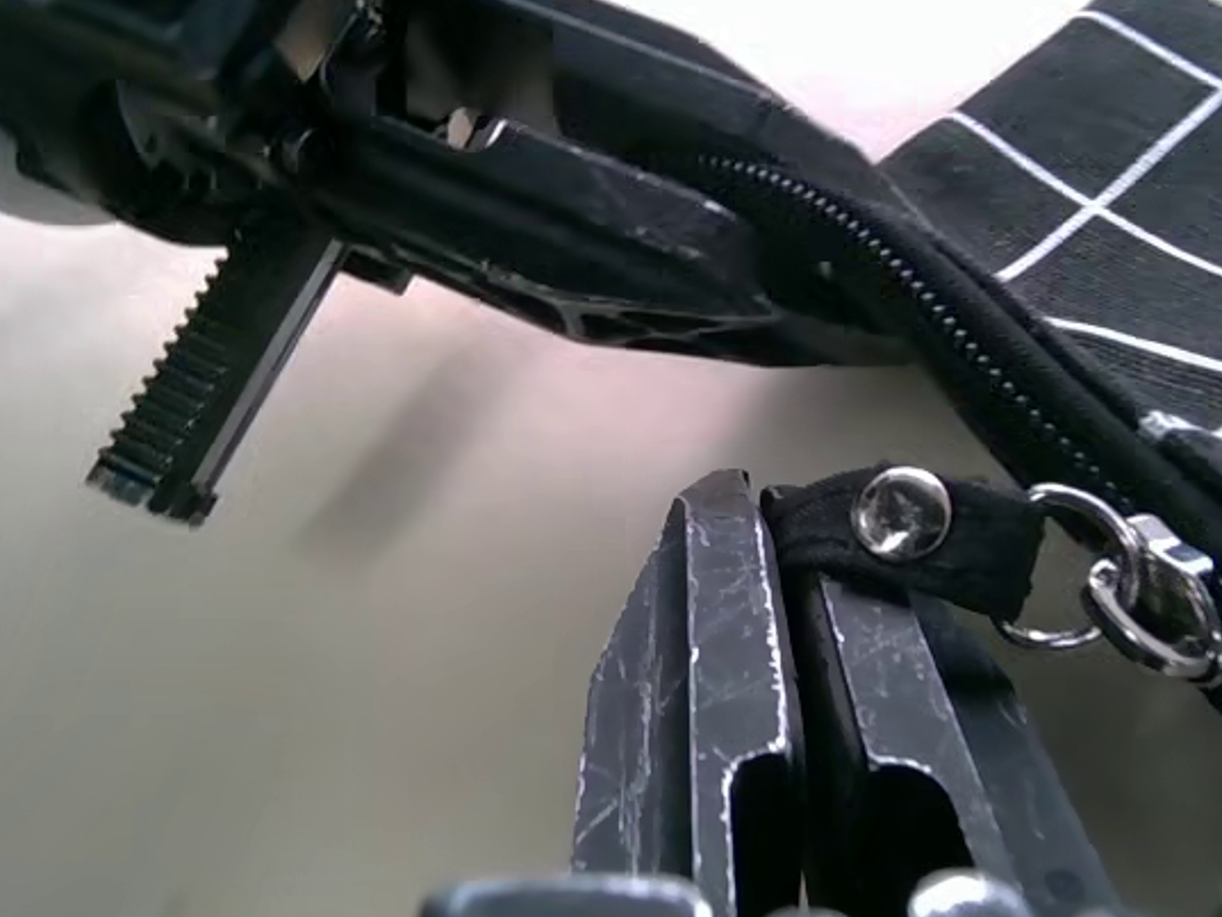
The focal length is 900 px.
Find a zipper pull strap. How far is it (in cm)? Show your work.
Pixel: (918, 526)
Opposite edges: (762, 503), (1034, 560)
Size in pixels = √((1034 - 762)² + (560 - 503)²) = 278 px
Actual size ≈ 2.4 cm
Distance from the camera = focal length × actual size / size in pixels = 900 × 2.4 / 278 = 7.8 cm
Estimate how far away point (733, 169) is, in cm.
10.2
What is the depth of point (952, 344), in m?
0.089
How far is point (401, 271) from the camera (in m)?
0.119
